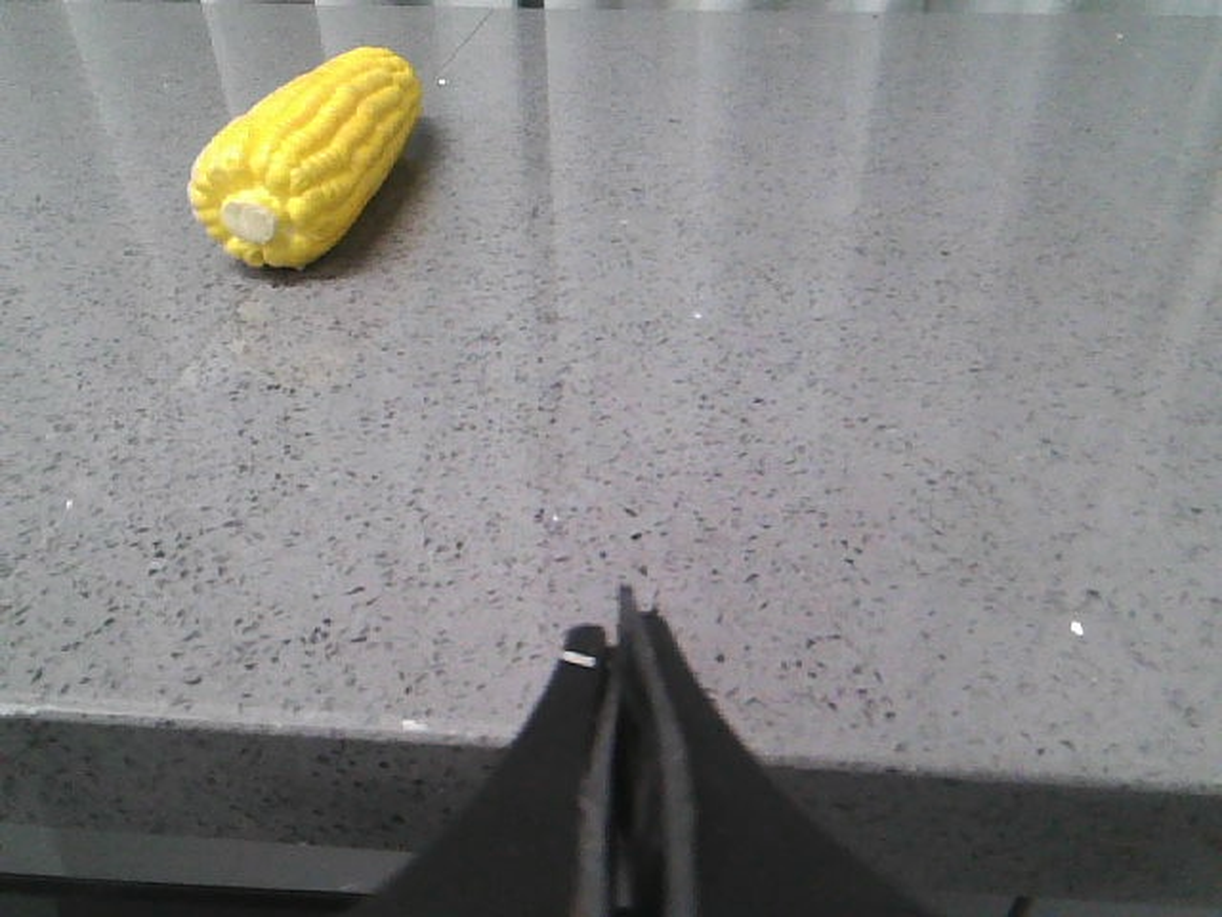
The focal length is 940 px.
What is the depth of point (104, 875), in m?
0.20
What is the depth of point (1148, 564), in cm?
20.6
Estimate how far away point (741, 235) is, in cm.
35.1
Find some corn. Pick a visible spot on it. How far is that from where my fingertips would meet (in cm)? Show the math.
Where the fingertips would meet: pixel (629, 694), depth ~ 11.7 cm
Corn: pixel (291, 172), depth ~ 30.1 cm
Forward = object depth - fingertip depth = 30.1 - 11.7 = 18.4 cm
Right of the fingertips ~ -10.3 cm
Down from the fingertips ~ -11.6 cm
Straight-line distance = sqrt(forward**2 + right**2 + down**2) = sqrt(18.4**2 + (-10.3)**2 + (-11.6)**2) = 24.1 cm
